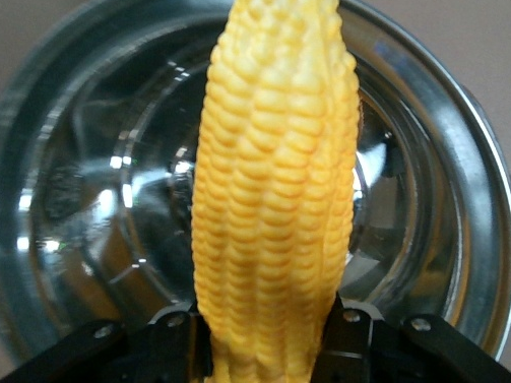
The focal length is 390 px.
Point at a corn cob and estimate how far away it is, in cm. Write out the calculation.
Location: (276, 148)
Endpoints: (199, 135), (356, 146)
Size in pixels = √((356 - 199)² + (146 - 135)²) = 157 px
Real size ≈ 4.2 cm
Distance from the camera = focal length × real size / size in pixels = 390 × 4.2 / 157 = 10.4 cm
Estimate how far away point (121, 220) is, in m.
0.240
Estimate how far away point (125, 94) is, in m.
0.210
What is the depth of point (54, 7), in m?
0.313
